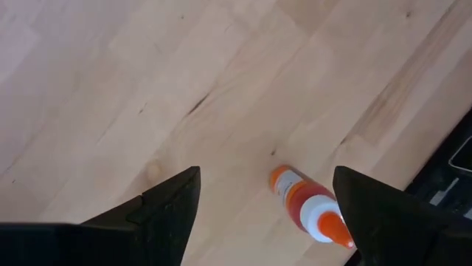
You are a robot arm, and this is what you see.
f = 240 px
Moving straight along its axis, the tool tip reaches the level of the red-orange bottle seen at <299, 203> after 0.051 m.
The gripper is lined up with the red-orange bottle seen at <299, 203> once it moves 0.034 m right and 0.051 m down.
